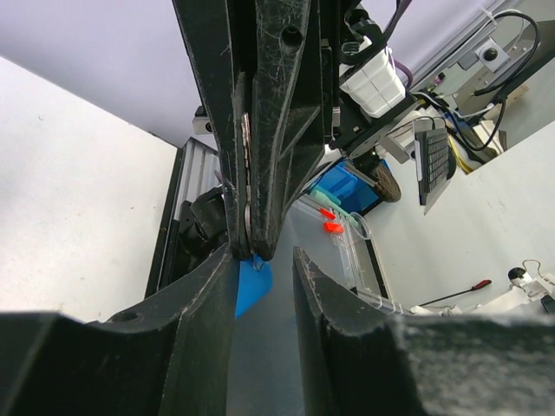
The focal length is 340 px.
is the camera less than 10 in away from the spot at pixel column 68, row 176 No.
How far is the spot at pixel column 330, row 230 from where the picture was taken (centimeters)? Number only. 101.7
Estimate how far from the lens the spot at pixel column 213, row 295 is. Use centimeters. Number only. 9.3
